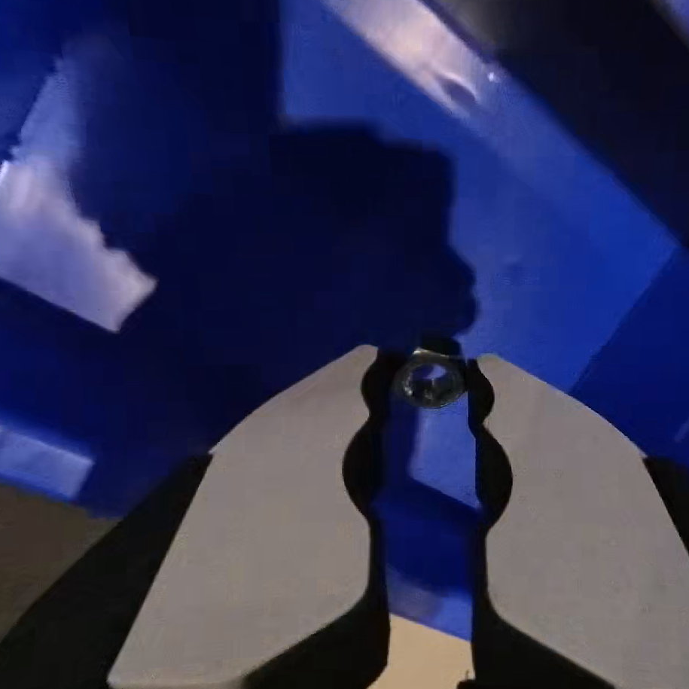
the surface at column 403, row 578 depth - 16.9cm
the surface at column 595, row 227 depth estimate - 19.8cm
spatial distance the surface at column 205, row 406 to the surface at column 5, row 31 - 10.1cm
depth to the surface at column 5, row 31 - 13.3cm
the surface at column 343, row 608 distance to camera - 6.7cm
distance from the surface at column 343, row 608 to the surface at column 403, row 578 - 11.1cm
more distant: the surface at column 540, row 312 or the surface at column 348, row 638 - The surface at column 540, row 312
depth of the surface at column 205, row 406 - 19.3cm
